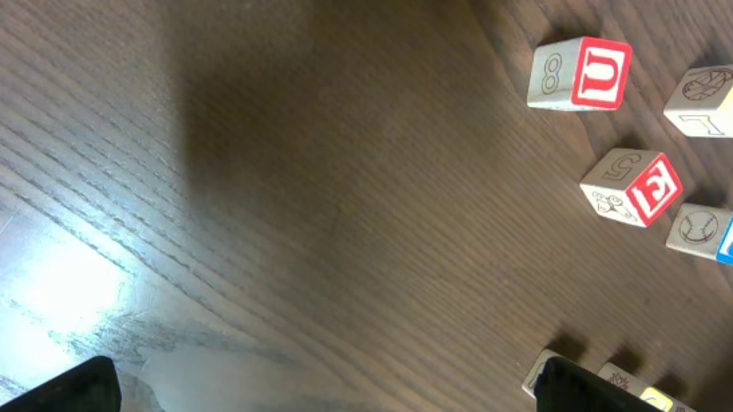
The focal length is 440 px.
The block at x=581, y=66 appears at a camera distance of 0.20 m.
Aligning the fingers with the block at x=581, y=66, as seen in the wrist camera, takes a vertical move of 0.05 m up.
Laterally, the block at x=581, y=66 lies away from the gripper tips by 0.12 m to the right.
